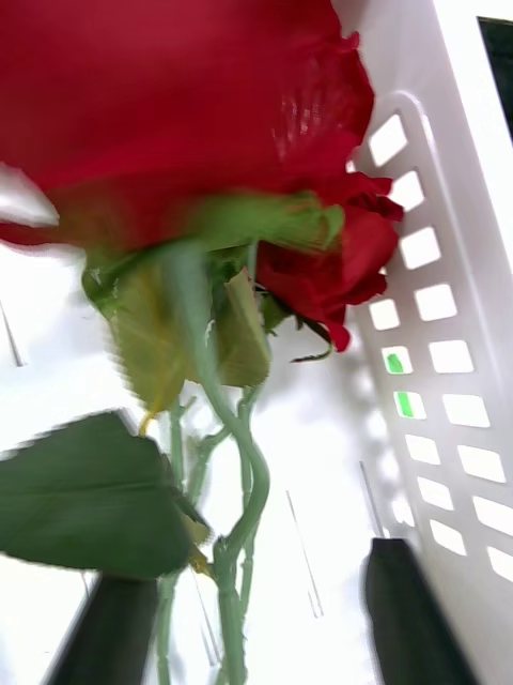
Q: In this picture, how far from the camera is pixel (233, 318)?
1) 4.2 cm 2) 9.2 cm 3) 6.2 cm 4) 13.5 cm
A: 4
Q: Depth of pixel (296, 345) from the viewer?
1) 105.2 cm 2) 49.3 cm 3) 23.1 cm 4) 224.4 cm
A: 3
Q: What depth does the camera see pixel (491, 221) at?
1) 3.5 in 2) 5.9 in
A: 2
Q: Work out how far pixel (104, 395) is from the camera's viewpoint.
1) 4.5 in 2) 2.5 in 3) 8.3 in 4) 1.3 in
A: 3
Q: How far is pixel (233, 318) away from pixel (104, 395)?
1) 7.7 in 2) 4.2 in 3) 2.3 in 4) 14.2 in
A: 2
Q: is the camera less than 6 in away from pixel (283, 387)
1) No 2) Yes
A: 1
